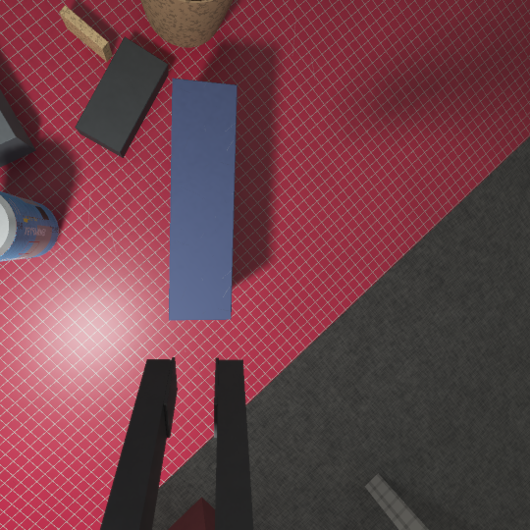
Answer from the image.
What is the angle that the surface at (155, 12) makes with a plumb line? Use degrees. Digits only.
8

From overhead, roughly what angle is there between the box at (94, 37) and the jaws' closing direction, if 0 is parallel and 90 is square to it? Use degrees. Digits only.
37

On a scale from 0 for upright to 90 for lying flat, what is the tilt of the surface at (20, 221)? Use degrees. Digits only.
1

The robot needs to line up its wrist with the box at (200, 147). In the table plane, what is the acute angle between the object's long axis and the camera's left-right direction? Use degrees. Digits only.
88

